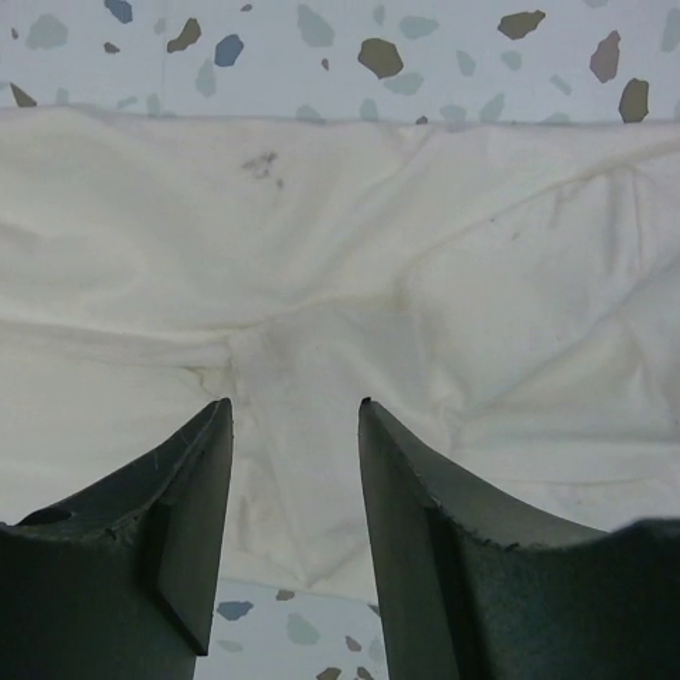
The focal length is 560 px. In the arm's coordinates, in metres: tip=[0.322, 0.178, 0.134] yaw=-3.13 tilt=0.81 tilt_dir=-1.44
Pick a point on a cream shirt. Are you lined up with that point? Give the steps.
Cream shirt: at (119, 284)
Where the gripper would land, going straight down: (329, 367)
Gap right in the picture ~ -0.105 m
Gap up in the picture ~ 0.042 m
Picture right, in the arm's axes = (cos(yaw), sin(yaw)) = (cos(-3.13), sin(-3.13)) = (-1.000, -0.012)
Picture up, in the arm's axes = (-sin(yaw), cos(yaw)) = (0.012, -1.000)
Move = gap right * picture right + gap up * picture up = -0.105 * (-1.000, -0.012) + 0.042 * (0.012, -1.000) = (0.106, -0.041) m
Target = tip + move = (0.322, 0.178) + (0.106, -0.041) = (0.428, 0.137) m
Length of the move = sqrt(0.106**2 + (-0.041)**2) = 0.114 m
Lined up (within 0.02 m)? 0.114 >= 0.02, so no
